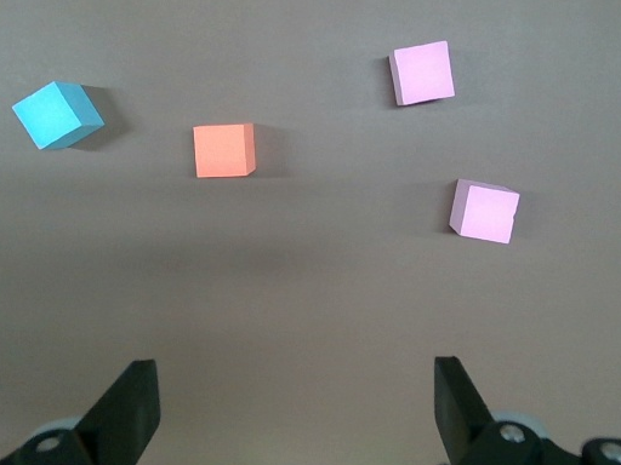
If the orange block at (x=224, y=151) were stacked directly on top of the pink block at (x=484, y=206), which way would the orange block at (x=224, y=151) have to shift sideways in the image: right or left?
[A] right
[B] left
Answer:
[A]
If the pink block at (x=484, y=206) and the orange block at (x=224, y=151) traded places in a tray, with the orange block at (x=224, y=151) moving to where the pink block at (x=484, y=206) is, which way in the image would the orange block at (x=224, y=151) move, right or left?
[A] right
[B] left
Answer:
[A]
